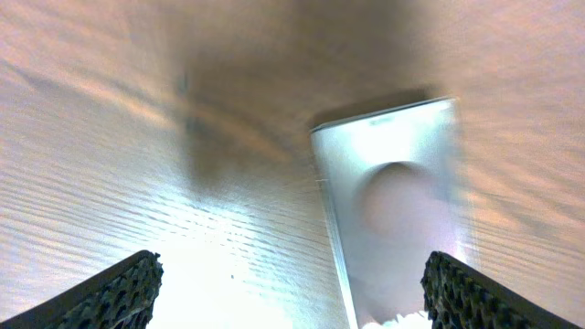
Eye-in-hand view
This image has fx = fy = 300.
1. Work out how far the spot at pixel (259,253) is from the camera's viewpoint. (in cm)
approximately 16.9 cm
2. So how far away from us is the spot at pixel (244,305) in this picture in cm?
approximately 17.2 cm
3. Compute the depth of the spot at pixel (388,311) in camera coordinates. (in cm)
approximately 17.5 cm
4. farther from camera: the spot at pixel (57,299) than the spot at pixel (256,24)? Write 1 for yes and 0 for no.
0
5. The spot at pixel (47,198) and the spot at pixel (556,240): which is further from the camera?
the spot at pixel (556,240)
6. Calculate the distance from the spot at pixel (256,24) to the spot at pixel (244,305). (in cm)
approximately 15.7 cm
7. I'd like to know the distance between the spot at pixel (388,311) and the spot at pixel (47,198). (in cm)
approximately 19.8 cm
